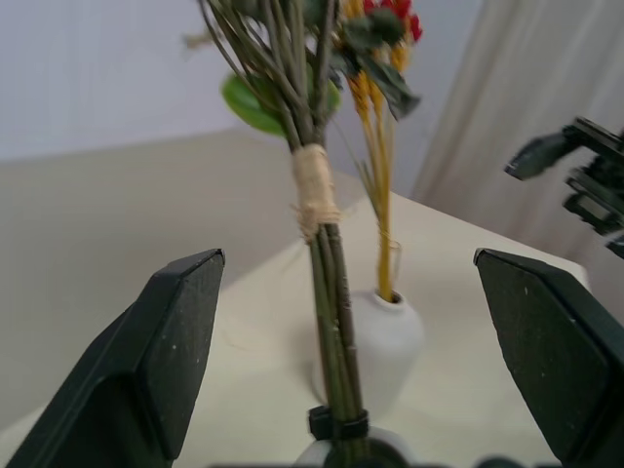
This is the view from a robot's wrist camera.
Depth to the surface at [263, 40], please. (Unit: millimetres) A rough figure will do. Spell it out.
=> one hundred ten millimetres
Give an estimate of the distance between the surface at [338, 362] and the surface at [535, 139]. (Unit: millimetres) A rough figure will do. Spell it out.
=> two hundred twenty-three millimetres
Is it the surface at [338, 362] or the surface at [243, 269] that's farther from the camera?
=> the surface at [243, 269]
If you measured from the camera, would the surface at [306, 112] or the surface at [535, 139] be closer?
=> the surface at [306, 112]
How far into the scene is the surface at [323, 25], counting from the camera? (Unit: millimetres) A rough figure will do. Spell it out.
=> one hundred eleven millimetres
